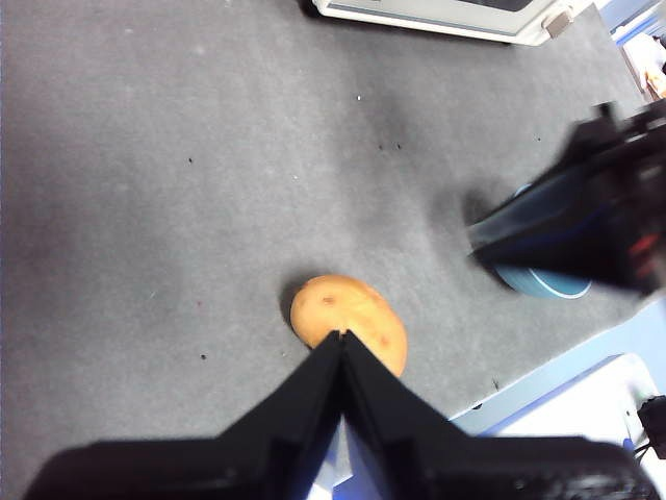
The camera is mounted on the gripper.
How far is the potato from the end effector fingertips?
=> 0.209 metres
